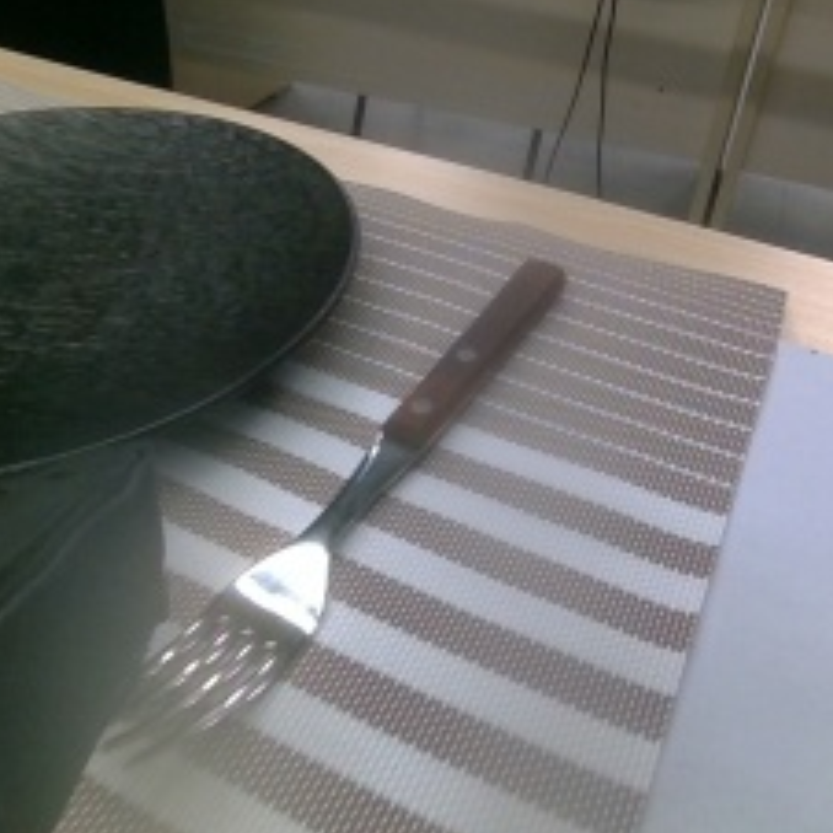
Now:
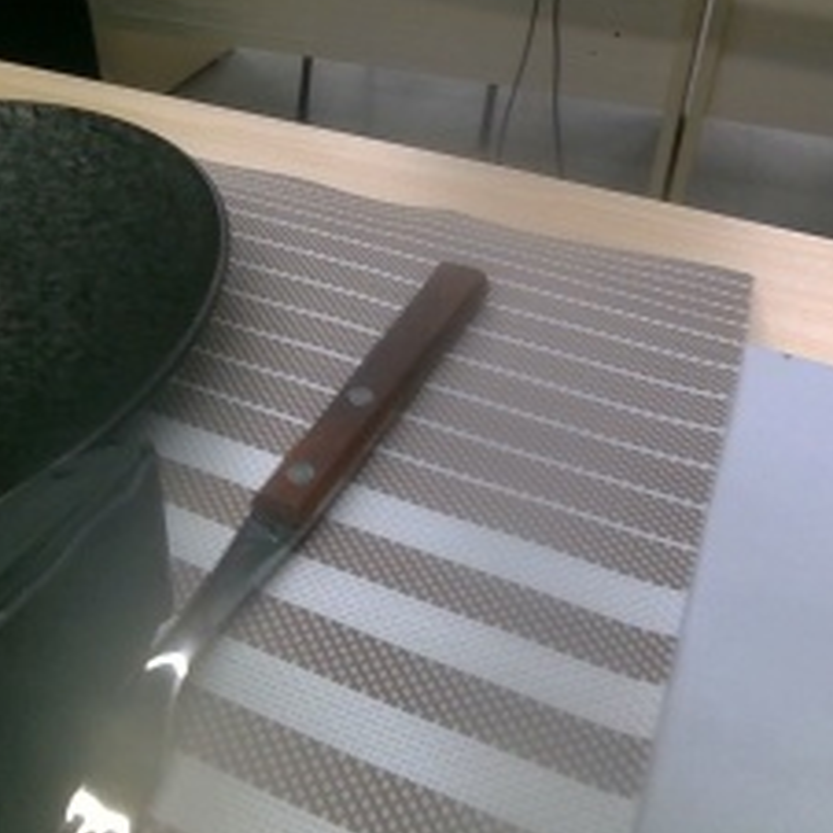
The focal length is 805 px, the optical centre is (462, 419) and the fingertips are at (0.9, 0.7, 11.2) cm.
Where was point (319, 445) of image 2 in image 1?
[434, 387]
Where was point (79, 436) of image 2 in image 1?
[248, 368]
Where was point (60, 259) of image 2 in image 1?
[214, 239]
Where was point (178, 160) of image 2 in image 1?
[311, 166]
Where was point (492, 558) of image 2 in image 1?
[571, 483]
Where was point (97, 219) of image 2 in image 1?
[243, 209]
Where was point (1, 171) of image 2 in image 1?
[159, 168]
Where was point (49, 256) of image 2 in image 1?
[204, 236]
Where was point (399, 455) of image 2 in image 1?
[494, 404]
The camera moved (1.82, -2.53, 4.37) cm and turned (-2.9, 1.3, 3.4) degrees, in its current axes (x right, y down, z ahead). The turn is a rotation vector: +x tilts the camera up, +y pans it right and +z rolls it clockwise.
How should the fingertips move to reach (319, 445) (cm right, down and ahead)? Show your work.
Match in image 1: (434, 387)
Lens distortion: small
Without the rotation = (434, 387) rotated by (2.9, -1.3, -3.4) degrees = (413, 348)
Disparity in y = 348 - 445 = -97 px
Pixels from centre = 348 - 419 = -71 px
Depth = (focal length · move down - pixels from centre · move ahead) / disparity = (805 · (-2.53) - (-71) · 4.37) / (-97) = (-2036.65 - (-310.27)) / (-97) = -1726.38 / (-97) = 17.8 cm
Right of the camera = (x - centre x) · depth / focal length = (319 - 462) · 17.8 / 805 = -3.2 cm
Down from the camera = (y - centre y) · depth / focal length = (445 - 419) · 17.8 / 805 = 0.6 cm
From the fingertips = (right, down, depth) - fingertips = (-3.2, 0.6, 17.8) - (0.9, 0.7, 11.2) = (-4.1, -0.1, 6.6) cm
Is that point where the fingertips would close? no
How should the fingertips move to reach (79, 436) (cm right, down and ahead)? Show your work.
Match in image 1: (248, 368)
Lens distortion: small
Without the rotation = (248, 368) rotated by (2.9, -1.3, -3.4) degrees = (224, 340)
Disparity in x = 224 - 79 = 145 px
Pixels from centre = 224 - 462 = -238 px
Depth = (focal length · move right - pixels from centre · move ahead) / disparity = (805 · 1.82 - (-238) · 4.37) / 145 = (1465.1 - (-1040.06)) / 145 = 2505.16 / 145 = 17.3 cm
Right of the camera = (x - centre x) · depth / focal length = (79 - 462) · 17.3 / 805 = -8.2 cm
Down from the camera = (y - centre y) · depth / focal length = (436 - 419) · 17.3 / 805 = 0.4 cm
From the fingertips = (right, down, depth) - fingertips = (-8.2, 0.4, 17.3) - (0.9, 0.7, 11.2) = (-9.1, -0.3, 6.1) cm
Is that point where the fingertips would close? no
